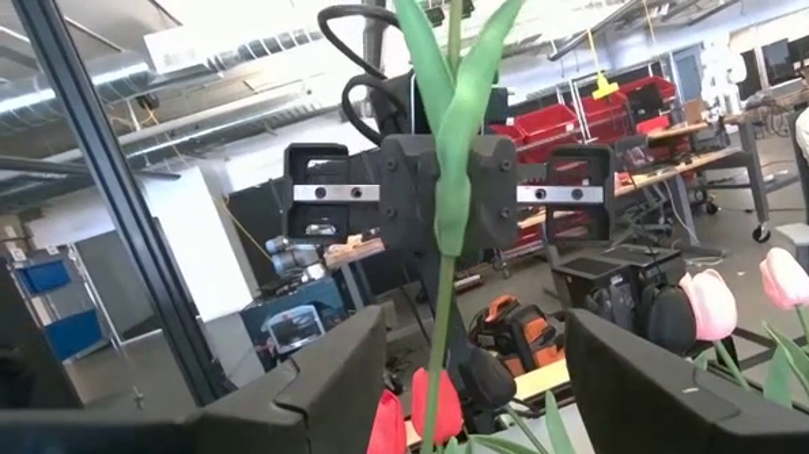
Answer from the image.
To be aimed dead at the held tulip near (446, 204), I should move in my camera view up.
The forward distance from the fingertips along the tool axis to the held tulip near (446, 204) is 6 centimetres.
